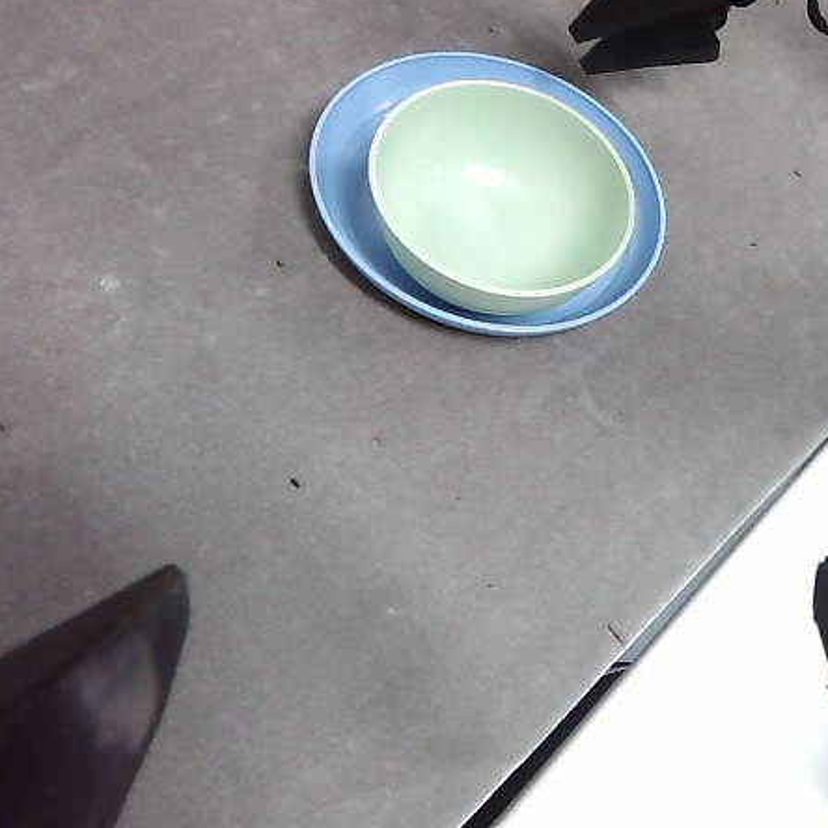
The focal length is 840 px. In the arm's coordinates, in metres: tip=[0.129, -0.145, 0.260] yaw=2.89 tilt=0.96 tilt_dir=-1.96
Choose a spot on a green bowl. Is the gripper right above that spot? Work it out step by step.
Green bowl: at (504, 198)
Where the gripper would land: (385, 814)
Offset right in the image ≈ 0.043 m
Offset up in the image ≈ 0.318 m
Image right, in the arm's axes = (cos(yaw), sin(yaw)) = (cos(2.89), sin(2.89)) = (-0.969, 0.249)
Image up, in the arm's axes = (-sin(yaw), cos(yaw)) = (-0.249, -0.969)
Move = offset right × image right + offset up × image up = 0.043 × (-0.969, 0.249) + 0.318 × (-0.249, -0.969) = (-0.121, -0.297) m
New position = tip + move = (0.129, -0.145) + (-0.121, -0.297) = (0.008, -0.442) m
Length of the move = √((-0.121)² + (-0.297)²) = 0.321 m
Lined up (within 0.02 m)? 0.321 ≥ 0.02, so no
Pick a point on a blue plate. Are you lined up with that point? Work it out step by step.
Blue plate: at (355, 110)
Where the gripper would land: (385, 814)
Offset right in the image ≈ -0.046 m
Offset up in the image ≈ 0.348 m
Image right, in the arm's axes = (cos(yaw), sin(yaw)) = (cos(2.89), sin(2.89)) = (-0.969, 0.249)
Image up, in the arm's axes = (-sin(yaw), cos(yaw)) = (-0.249, -0.969)
Move = offset right × image right + offset up × image up = -0.046 × (-0.969, 0.249) + 0.348 × (-0.249, -0.969) = (-0.042, -0.349) m
New position = tip + move = (0.129, -0.145) + (-0.042, -0.349) = (0.087, -0.494) m
Length of the move = √((-0.042)² + (-0.349)²) = 0.352 m
Lined up (within 0.02 m)? 0.352 ≥ 0.02, so no
